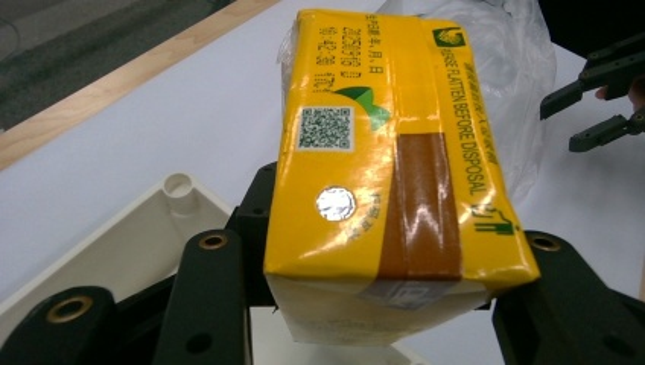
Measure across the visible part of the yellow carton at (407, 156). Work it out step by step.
Real size ≈ 5.1 cm
Opposite edges: (272, 199), (490, 131)
Size in the image = √((490 - 272)² + (199 - 131)²) = 228 px
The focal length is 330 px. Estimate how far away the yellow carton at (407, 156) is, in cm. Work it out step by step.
Depth = focal length · real size / size in the image = 330 · 5.1 / 228 = 7.4 cm
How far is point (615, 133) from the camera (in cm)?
28.1
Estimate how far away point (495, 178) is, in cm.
6.9
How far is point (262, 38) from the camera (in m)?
0.395
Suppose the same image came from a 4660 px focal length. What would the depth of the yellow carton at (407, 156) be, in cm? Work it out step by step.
Depth = focal length · real size / size in the image = 4660 · 5.1 / 228 = 104.2 cm
